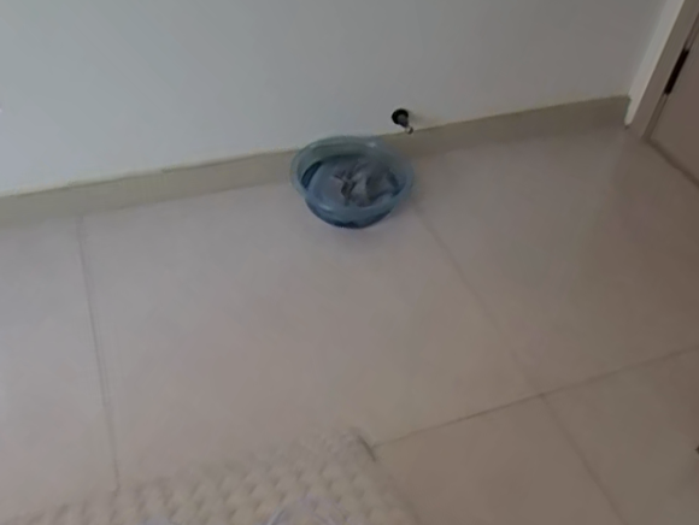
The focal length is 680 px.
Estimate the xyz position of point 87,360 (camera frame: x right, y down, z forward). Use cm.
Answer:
(-49.6, 18.6, 129.4)

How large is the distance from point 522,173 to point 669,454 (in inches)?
30.07

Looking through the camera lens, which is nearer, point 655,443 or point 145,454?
point 145,454

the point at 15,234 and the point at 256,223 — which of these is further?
the point at 256,223

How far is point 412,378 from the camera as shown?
4.624 ft

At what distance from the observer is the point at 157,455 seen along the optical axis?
1156mm

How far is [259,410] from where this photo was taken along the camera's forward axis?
1248 millimetres

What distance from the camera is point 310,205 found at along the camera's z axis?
1.57m

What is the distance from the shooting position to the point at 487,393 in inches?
54.93

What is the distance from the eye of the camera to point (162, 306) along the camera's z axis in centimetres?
139.8

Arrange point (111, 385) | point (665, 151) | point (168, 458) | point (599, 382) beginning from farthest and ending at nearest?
point (665, 151), point (599, 382), point (111, 385), point (168, 458)

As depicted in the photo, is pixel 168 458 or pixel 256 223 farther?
pixel 256 223

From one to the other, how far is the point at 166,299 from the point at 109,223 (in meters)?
0.28

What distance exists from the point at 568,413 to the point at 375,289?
47.1cm

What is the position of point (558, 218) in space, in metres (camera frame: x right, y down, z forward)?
(0.528, -0.111, 1.728)

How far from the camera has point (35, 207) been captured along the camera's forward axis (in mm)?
1497

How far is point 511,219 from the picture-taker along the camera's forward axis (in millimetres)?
1727

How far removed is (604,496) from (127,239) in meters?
1.17

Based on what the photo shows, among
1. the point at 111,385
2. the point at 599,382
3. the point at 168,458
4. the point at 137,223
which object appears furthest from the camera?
the point at 137,223

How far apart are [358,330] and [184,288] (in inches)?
15.24

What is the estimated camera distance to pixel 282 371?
1.30 m

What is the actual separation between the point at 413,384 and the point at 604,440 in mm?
388

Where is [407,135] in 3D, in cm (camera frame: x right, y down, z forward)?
(14.6, -31.8, 171.3)
